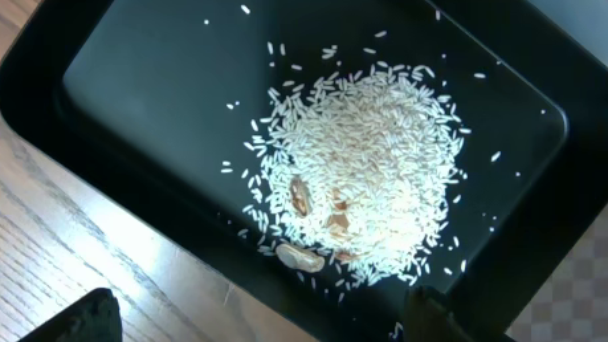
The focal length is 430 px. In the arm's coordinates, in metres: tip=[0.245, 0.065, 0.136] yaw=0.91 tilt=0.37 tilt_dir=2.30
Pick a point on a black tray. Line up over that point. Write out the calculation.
Black tray: pixel (121, 77)
Spot straight below the gripper: (238, 193)
Offset right in the picture ≈ -0.062 m
Offset up in the picture ≈ 0.062 m
Picture right, in the arm's axes = (cos(yaw), sin(yaw)) = (cos(0.91), sin(0.91)) = (0.614, 0.790)
Picture up, in the arm's axes = (-sin(yaw), cos(yaw)) = (-0.790, 0.614)
Move = offset right * picture right + offset up * picture up = -0.062 * (0.614, 0.790) + 0.062 * (-0.790, 0.614) = (-0.087, -0.011) m
Target = tip + move = (0.245, 0.065) + (-0.087, -0.011) = (0.158, 0.054) m
Distance to move = sqrt((-0.087)^2 + (-0.011)^2) = 0.088 m
Lined up already (within 0.02 m)? 0.088 >= 0.02, so no
